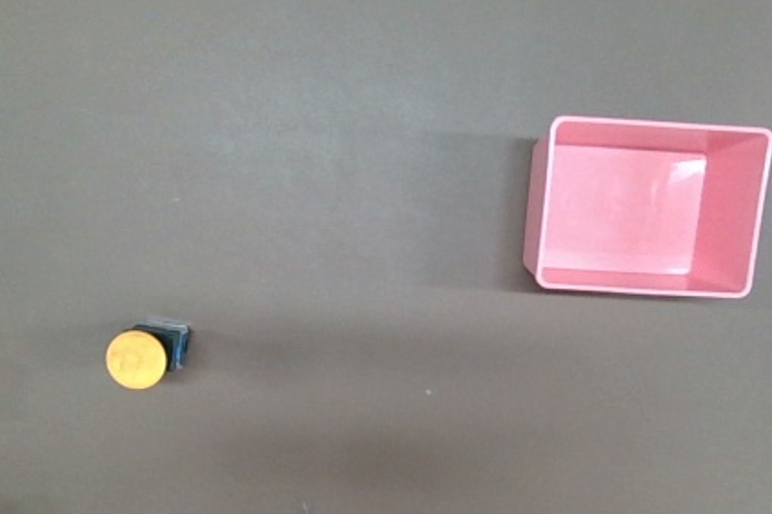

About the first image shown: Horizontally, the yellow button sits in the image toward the left.
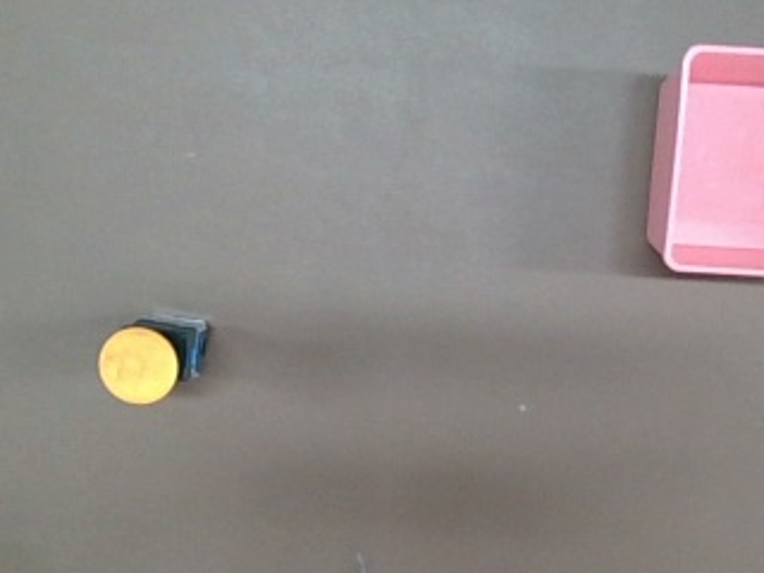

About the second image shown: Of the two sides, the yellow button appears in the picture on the left.
